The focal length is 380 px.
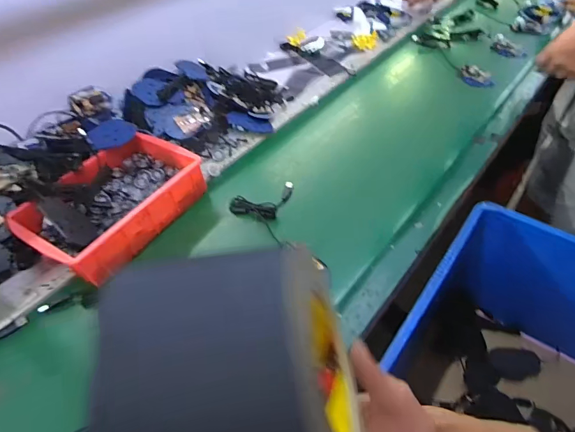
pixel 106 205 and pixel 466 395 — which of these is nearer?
pixel 106 205

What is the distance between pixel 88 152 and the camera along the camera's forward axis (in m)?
0.785

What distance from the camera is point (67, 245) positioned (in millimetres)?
673

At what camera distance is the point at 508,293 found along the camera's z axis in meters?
0.876

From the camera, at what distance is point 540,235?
73.6 centimetres

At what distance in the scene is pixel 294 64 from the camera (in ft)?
3.777

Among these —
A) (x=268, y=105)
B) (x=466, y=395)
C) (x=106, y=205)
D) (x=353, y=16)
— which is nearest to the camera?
(x=106, y=205)

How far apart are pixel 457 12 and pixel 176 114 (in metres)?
1.064

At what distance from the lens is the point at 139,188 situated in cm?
78.7

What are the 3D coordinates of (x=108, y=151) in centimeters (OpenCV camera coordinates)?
(-36.5, -13.2, 79.5)

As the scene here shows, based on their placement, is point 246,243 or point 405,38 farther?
point 405,38

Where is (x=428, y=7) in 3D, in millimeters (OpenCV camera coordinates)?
(519, -767, 1357)

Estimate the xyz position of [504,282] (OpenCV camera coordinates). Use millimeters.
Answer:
(516, 158, 867)

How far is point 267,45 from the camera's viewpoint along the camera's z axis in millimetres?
1201

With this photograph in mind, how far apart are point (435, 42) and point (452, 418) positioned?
1.183 metres

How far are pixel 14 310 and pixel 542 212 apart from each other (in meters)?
1.251

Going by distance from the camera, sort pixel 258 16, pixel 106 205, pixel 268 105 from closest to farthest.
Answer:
pixel 106 205
pixel 268 105
pixel 258 16

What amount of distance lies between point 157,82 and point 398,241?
65.6cm

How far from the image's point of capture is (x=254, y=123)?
0.909 m

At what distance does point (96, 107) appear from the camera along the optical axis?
0.845 m

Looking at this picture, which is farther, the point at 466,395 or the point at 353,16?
the point at 353,16

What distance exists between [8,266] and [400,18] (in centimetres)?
130.2

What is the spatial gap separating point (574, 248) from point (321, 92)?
26.84 inches
